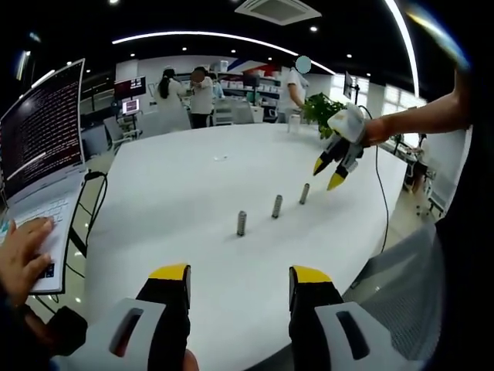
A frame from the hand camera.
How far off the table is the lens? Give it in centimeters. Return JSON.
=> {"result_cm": 25.0}
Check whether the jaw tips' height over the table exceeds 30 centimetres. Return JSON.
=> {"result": false}
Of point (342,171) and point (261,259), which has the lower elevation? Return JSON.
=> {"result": "point (261,259)"}
